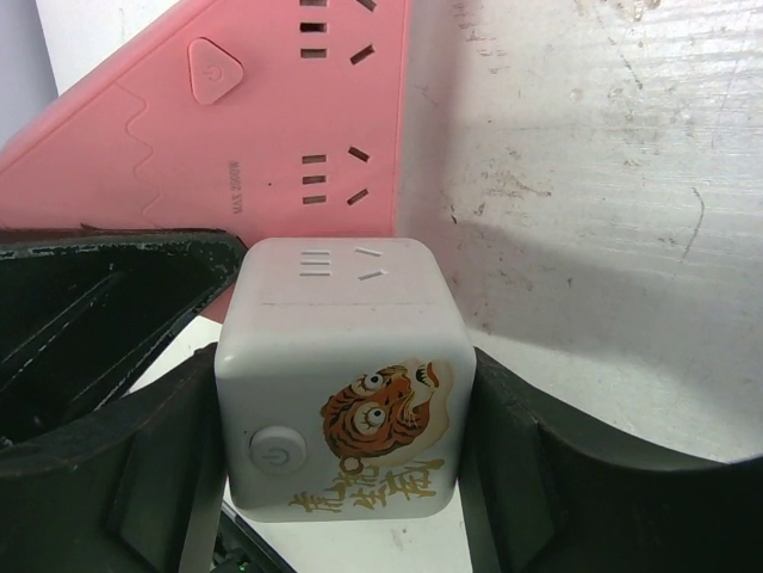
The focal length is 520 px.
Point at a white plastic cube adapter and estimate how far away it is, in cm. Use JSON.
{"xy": [347, 355], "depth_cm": 10.6}
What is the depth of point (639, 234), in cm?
14.2
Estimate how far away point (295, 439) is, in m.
0.112
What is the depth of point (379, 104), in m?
0.146
